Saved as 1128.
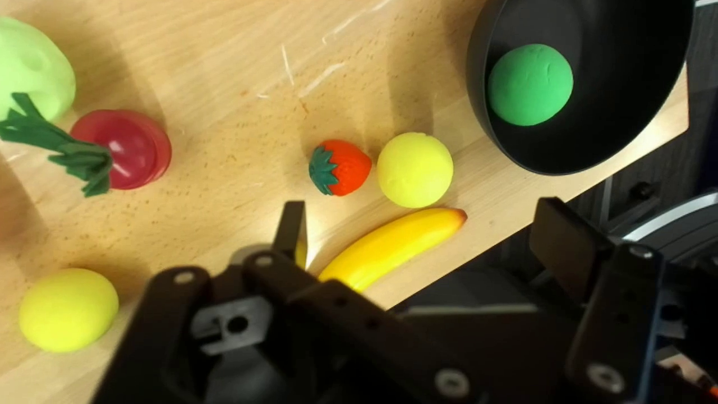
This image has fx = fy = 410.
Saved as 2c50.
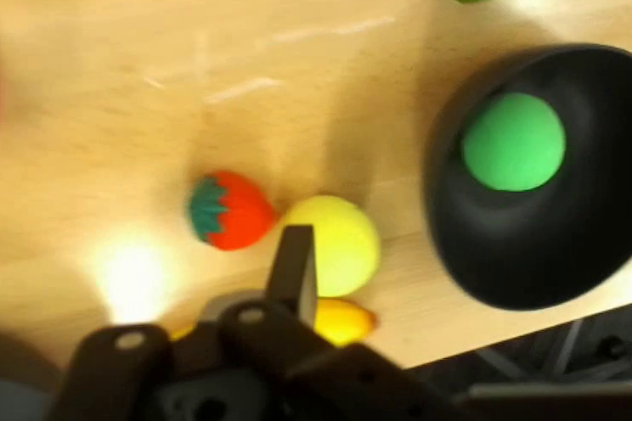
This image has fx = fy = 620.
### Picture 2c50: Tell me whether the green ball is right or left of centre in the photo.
right

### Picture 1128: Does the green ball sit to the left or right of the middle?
right

